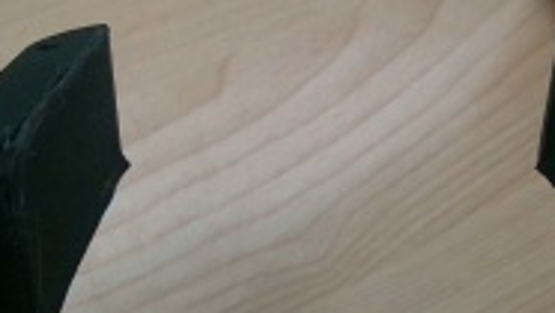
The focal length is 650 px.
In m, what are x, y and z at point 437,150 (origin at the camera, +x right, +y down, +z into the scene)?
(0.051, -0.002, 0.206)

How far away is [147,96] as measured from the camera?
211 millimetres

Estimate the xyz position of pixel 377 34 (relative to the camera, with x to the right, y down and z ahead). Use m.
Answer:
(0.036, -0.044, 0.227)

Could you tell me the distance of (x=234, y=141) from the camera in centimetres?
20.4

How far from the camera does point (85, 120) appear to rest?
3.73 inches

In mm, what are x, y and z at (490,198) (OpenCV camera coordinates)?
(66, 12, 199)

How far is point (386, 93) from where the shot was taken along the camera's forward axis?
216 mm

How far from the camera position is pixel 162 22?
0.23m

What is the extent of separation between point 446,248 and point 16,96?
140 millimetres

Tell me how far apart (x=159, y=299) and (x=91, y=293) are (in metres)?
0.02

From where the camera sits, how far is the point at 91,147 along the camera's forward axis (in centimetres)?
9.7

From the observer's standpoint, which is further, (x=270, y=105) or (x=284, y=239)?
(x=270, y=105)

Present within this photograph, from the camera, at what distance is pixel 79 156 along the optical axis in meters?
0.09

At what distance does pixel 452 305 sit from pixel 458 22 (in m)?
0.10

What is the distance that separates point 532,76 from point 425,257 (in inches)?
3.18

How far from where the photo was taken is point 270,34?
22.5 cm

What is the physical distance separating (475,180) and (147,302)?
0.341 feet

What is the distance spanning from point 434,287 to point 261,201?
0.06 metres

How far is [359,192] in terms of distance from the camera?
0.20 meters
